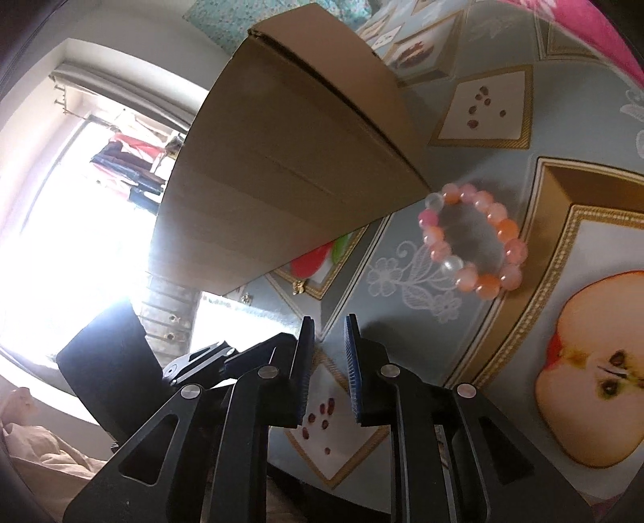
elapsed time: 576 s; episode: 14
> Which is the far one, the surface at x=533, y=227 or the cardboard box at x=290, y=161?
The cardboard box at x=290, y=161.
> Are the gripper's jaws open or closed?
Open
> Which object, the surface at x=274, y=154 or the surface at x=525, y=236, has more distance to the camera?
The surface at x=274, y=154.
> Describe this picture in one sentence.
A black two-fingered gripper reaches over a table with a fruit-patterned covering, where a beaded bracelet lies near a brown cardboard box, with a bright window to the left.
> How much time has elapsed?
576 s
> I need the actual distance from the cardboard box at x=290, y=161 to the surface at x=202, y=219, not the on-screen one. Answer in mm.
87 mm.
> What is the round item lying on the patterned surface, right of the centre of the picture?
It is a bracelet of pink, orange and whitish beads.
